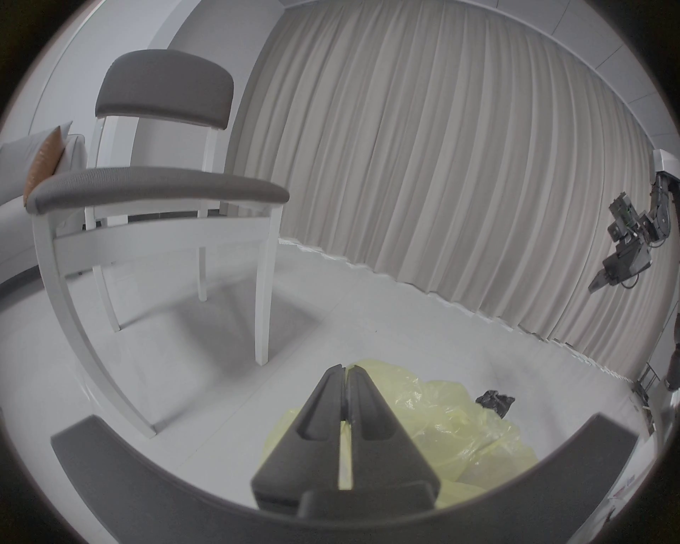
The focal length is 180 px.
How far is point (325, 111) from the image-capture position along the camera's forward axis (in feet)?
3.854

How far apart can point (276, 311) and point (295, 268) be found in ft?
1.438

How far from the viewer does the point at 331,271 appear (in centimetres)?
119.2

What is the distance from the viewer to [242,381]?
1.247ft

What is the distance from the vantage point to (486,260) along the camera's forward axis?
100.5 cm

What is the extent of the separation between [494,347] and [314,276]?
43.42 inches

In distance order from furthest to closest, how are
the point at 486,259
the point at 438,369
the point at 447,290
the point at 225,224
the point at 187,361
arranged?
the point at 447,290
the point at 486,259
the point at 438,369
the point at 187,361
the point at 225,224

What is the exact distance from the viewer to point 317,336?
613 mm

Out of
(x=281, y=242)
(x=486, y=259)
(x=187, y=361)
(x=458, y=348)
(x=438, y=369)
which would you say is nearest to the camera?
(x=187, y=361)

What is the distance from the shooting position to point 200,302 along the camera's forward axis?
577 mm

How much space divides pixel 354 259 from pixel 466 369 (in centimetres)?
100.7

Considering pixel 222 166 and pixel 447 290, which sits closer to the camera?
pixel 447 290

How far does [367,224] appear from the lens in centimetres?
128.0

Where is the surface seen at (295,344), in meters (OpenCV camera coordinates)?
(-0.141, 0.228, 0.551)

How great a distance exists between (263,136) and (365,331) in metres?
1.851

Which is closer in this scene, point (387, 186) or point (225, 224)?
point (225, 224)

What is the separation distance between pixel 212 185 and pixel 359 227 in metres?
1.211

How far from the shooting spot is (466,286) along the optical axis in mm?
1122

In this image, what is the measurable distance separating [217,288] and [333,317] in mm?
514

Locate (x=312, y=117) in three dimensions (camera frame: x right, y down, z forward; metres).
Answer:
(-0.223, -1.267, 1.203)

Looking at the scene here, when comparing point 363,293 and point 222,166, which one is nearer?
point 363,293

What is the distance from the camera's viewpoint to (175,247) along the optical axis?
177 millimetres

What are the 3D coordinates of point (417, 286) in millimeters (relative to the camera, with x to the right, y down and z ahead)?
(576, 103, 1295)
